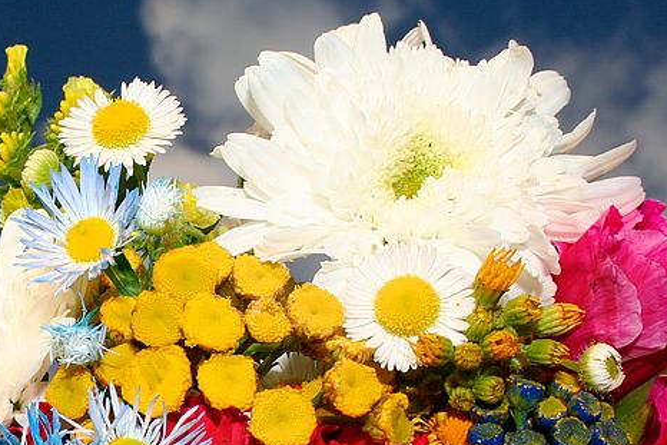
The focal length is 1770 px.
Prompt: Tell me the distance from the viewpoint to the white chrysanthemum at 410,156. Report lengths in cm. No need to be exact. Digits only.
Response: 27

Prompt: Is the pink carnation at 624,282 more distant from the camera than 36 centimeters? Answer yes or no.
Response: no

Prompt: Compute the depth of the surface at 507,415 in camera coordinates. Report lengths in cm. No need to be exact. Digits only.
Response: 25

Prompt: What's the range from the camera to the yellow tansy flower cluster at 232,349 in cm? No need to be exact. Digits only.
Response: 25

